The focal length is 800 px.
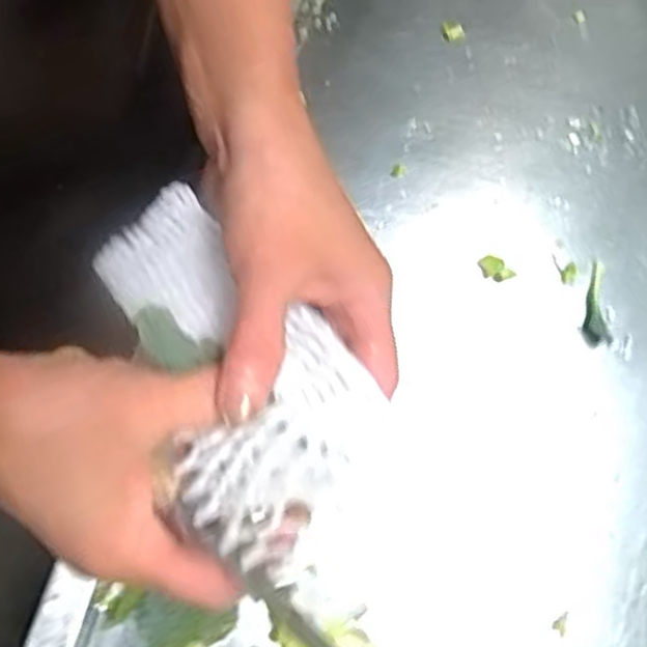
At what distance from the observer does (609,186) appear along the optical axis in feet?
1.706

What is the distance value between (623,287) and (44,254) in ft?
1.150

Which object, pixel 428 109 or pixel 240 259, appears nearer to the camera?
pixel 240 259

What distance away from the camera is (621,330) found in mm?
506

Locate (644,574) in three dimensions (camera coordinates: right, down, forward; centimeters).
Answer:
(17.6, 13.5, 48.8)

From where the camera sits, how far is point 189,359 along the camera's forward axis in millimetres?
324

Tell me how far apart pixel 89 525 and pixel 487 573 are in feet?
0.900

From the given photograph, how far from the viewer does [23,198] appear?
447 millimetres

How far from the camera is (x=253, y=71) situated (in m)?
0.306

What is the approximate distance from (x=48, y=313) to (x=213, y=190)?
0.178m

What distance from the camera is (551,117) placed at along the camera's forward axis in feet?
1.711

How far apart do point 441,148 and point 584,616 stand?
0.915ft

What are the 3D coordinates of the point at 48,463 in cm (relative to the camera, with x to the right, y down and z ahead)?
(-9.3, 4.6, 27.4)

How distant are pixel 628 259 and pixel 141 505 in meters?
0.354

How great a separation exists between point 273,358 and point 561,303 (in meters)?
0.265

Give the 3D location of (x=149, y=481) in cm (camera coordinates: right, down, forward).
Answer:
(-6.2, 5.4, 29.2)

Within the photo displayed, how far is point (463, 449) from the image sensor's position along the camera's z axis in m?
0.498

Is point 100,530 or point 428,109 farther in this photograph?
point 428,109

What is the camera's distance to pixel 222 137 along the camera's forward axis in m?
0.313

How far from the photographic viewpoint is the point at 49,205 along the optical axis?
0.452 meters
